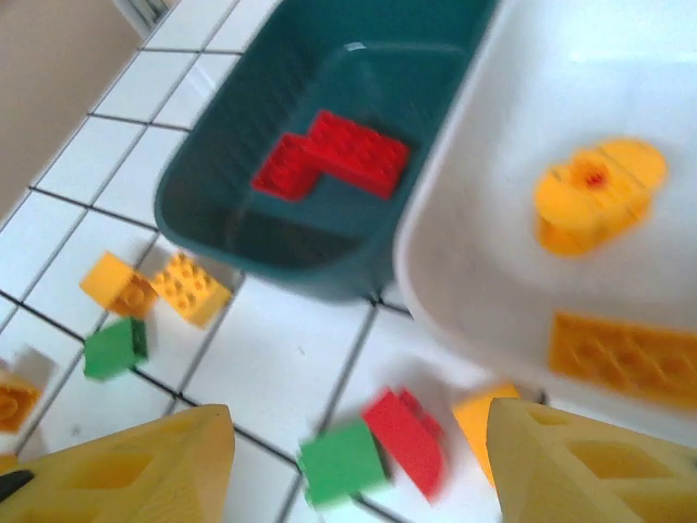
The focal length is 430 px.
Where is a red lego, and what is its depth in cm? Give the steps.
Location: (350, 151)
Endpoints: (309, 134), (400, 174)
Size in the image = sqrt((400 - 309)^2 + (174 - 134)^2) = 99 px
Physical size ≈ 6.3 cm
Distance from the camera = focal length * physical size / size in the image = 430 * 6.3 / 99 = 27.4 cm
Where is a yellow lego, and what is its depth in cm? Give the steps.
Location: (114, 283)
Endpoints: (92, 268), (148, 310)
Size in the image = sqrt((148 - 92)^2 + (310 - 268)^2) = 70 px
Physical size ≈ 4.8 cm
Distance from the camera = focal length * physical size / size in the image = 430 * 4.8 / 70 = 29.5 cm
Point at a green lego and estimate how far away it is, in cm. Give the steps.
Location: (342, 465)
Endpoints: (305, 476), (377, 450)
Size in the image = sqrt((377 - 305)^2 + (476 - 450)^2) = 77 px
Physical size ≈ 3.9 cm
Distance from the camera = focal length * physical size / size in the image = 430 * 3.9 / 77 = 21.8 cm
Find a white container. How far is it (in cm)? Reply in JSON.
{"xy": [570, 73], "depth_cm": 28.0}
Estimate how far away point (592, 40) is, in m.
0.270
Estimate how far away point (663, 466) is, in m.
0.062
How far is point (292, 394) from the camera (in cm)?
25.0
